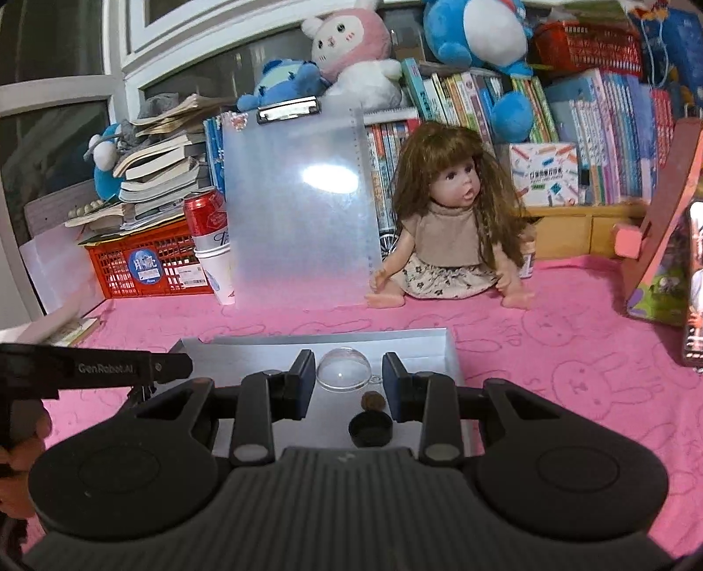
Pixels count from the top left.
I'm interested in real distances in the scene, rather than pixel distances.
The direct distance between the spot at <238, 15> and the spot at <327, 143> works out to 47.0 centimetres.
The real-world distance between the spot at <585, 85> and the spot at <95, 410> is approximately 84.4 centimetres.
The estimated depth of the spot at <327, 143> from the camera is 46.0 centimetres.
